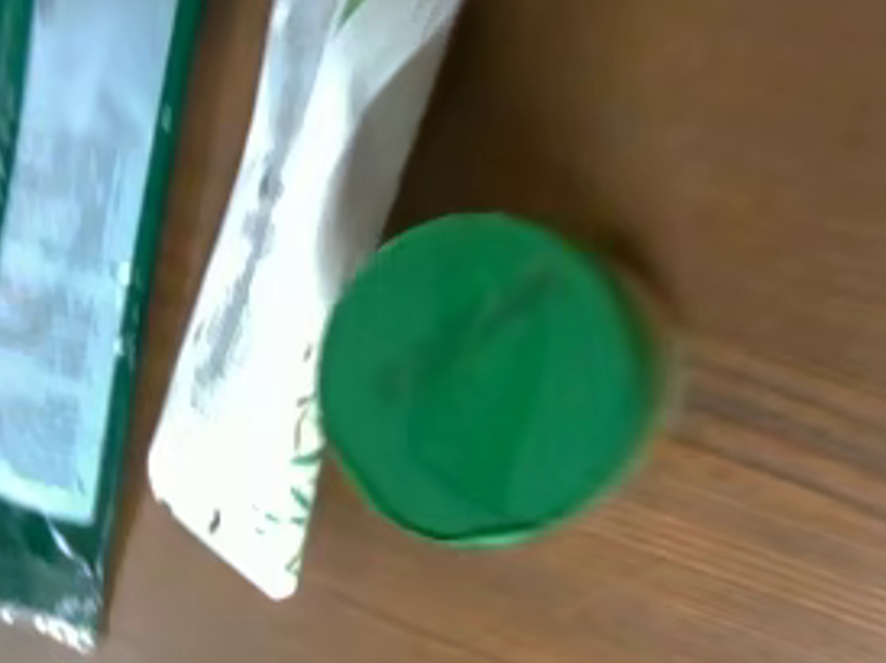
the green round lid located at (493, 357) z distance from camera = 205mm
the green round lid located at (493, 357) measured width = 67mm
